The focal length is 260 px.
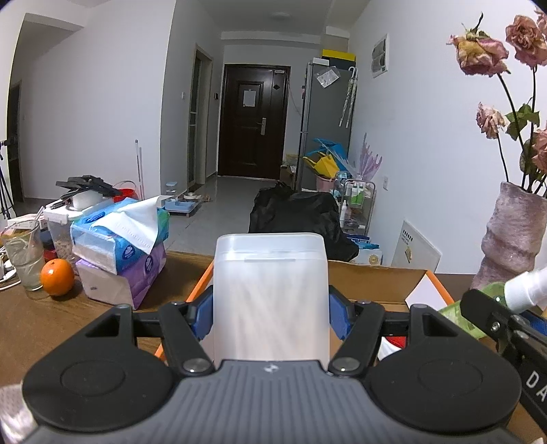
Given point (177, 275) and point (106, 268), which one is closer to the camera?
point (106, 268)

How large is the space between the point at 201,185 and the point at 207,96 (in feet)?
4.595

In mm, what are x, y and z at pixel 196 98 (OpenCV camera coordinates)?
(-1088, -1863, 3222)

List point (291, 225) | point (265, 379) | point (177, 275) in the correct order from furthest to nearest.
1. point (291, 225)
2. point (177, 275)
3. point (265, 379)

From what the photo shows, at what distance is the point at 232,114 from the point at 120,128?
2361 millimetres

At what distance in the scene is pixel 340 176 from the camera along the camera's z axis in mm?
2079

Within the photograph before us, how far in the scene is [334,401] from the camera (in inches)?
1.80

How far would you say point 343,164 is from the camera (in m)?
2.117

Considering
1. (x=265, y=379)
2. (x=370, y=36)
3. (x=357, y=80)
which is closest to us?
(x=265, y=379)

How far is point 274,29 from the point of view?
328.8cm

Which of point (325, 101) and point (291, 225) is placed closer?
point (291, 225)

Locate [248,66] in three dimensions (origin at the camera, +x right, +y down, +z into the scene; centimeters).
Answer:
(-41.2, -282.4, 382.0)

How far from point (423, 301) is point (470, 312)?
250 mm

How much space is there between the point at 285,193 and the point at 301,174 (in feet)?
4.944

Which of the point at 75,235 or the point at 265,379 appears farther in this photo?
the point at 75,235

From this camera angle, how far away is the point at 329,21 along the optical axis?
8.103ft

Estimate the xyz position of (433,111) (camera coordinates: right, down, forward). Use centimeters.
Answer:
(80.4, -58.0, 99.4)

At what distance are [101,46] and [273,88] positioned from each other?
2926 mm

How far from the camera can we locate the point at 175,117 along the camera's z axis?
256.3 cm

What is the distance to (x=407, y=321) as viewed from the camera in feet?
0.294

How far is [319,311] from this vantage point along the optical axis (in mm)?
124

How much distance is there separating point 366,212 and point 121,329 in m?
1.953

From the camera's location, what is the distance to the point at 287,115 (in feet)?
13.663
